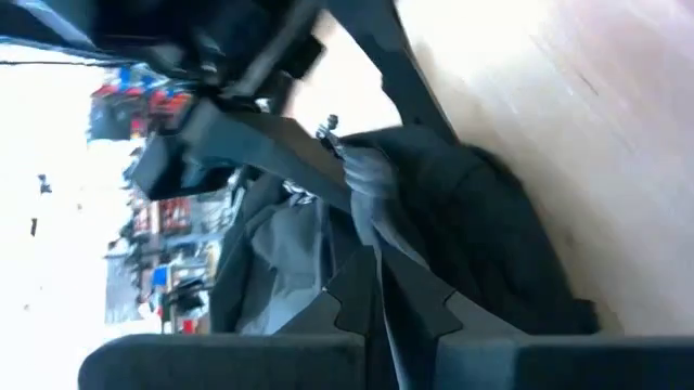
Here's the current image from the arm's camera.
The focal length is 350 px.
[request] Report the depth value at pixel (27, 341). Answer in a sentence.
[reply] Pixel (27, 341) has a depth from the camera of 308.4 centimetres.
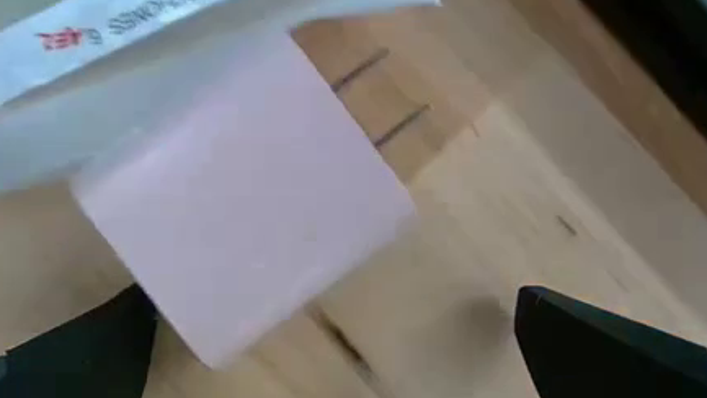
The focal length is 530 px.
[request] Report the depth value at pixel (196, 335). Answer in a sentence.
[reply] Pixel (196, 335) has a depth from the camera of 7.7 centimetres.
